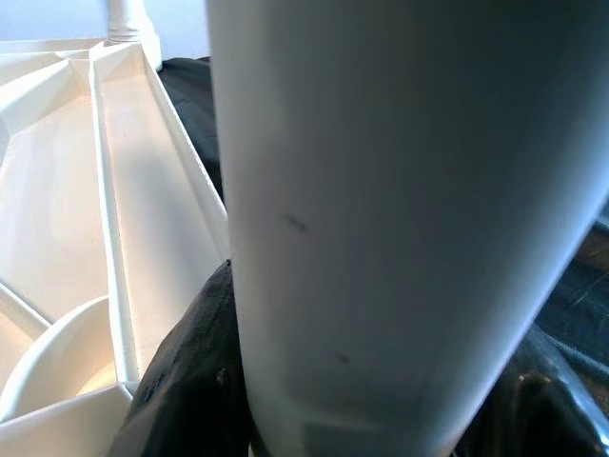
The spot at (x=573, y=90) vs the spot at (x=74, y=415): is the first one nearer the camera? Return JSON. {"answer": true}
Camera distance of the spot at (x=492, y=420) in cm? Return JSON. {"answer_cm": 6.0}
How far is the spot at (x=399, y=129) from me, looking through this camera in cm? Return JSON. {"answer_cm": 4.2}
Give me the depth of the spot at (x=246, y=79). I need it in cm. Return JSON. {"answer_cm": 4.9}
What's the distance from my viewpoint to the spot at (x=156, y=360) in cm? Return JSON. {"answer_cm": 6.4}
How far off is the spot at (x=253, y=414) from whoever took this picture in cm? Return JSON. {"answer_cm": 6.2}
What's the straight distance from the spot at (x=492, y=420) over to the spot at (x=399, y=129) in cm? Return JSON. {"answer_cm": 4.9}
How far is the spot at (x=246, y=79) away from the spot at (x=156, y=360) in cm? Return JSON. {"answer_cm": 4.7}
